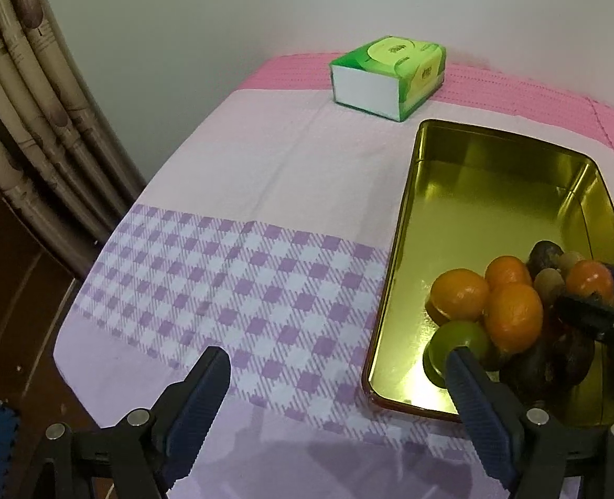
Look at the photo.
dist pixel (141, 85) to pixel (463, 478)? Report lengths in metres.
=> Around 0.96m, point to point.
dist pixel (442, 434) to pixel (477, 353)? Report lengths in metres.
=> Around 0.06m, point to point.
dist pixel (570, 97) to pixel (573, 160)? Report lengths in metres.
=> Around 0.27m, point to point.
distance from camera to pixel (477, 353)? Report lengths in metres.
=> Roughly 0.15m from the viewpoint.
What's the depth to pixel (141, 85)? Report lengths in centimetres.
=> 70cm or so.
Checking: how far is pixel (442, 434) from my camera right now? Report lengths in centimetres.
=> I'd say 16cm.
